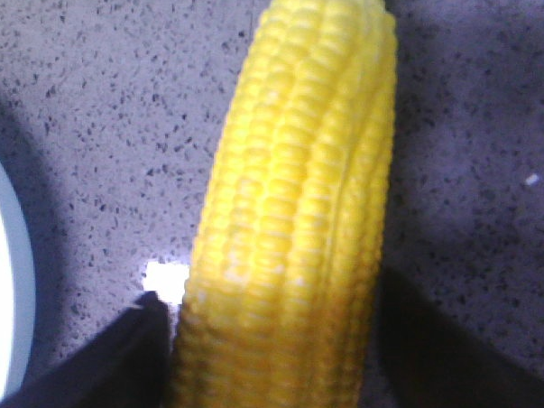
Find the distance between the point at (x=226, y=293) and the camera. Measure in cm. Number only.
=> 10.2
How far does the point at (x=170, y=106) lie from the point of view of this shot? Measure in cm. Number only.
=> 15.7
what is distance of the point at (x=453, y=301) to the camera
Measure in cm. Number only.
=> 13.5
